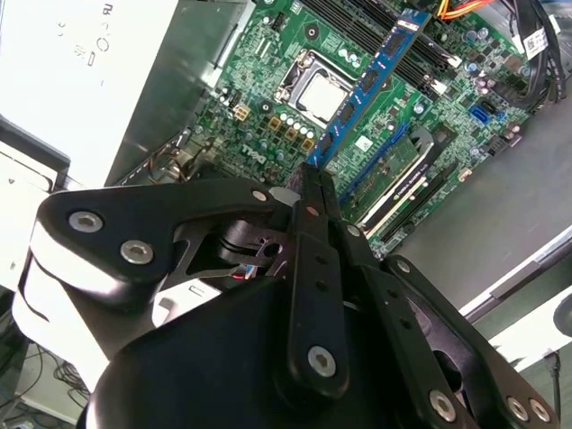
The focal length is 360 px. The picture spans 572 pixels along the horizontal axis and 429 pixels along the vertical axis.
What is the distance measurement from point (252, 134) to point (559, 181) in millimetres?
249

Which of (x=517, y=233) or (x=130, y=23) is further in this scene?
(x=517, y=233)

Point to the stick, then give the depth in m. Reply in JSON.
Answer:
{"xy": [367, 79], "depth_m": 0.166}

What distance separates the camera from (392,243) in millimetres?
383

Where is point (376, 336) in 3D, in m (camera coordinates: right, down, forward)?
(0.021, 0.028, 0.083)

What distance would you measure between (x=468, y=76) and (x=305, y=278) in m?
0.287

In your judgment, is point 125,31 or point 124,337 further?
point 125,31

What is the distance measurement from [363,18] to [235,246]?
24.9 cm

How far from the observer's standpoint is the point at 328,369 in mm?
64

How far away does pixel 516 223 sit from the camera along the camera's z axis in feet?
0.844

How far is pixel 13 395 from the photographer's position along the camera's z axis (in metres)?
2.061

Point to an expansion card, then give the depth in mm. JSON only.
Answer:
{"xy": [394, 178], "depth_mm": 274}

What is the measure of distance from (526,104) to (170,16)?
0.250 metres

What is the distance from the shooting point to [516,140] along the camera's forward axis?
29.9 cm

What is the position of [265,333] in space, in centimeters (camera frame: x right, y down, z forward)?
(-0.4, 2.4, 7.3)

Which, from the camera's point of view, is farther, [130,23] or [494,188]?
[494,188]

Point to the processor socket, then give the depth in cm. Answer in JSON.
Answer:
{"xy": [318, 84], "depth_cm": 30.9}

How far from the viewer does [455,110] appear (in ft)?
1.014

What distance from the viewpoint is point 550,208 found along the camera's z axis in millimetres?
237

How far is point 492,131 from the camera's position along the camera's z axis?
31.3 centimetres
